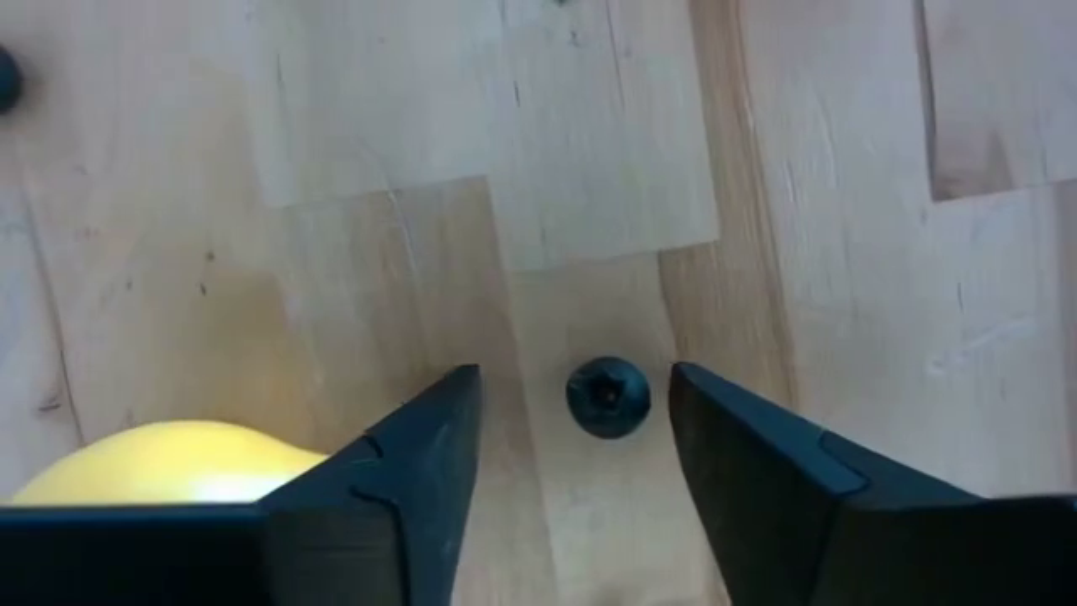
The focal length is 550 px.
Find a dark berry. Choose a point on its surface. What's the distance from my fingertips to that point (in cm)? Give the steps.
Where the fingertips would meet: at (588, 394), depth ≈ 10.9 cm
Dark berry: at (608, 399), depth ≈ 10.7 cm
Forward = object depth − fingertip depth = 10.7 − 10.9 = -0.2 cm
Right of the fingertips ≈ 0.4 cm
Down from the fingertips ≈ 0.1 cm
Total distance = √(forward² + right² + down²) = √((-0.2)² + 0.4² + 0.1²) = 0.5 cm
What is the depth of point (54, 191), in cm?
10.3
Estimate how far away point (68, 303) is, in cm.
10.5
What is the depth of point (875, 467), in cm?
6.4
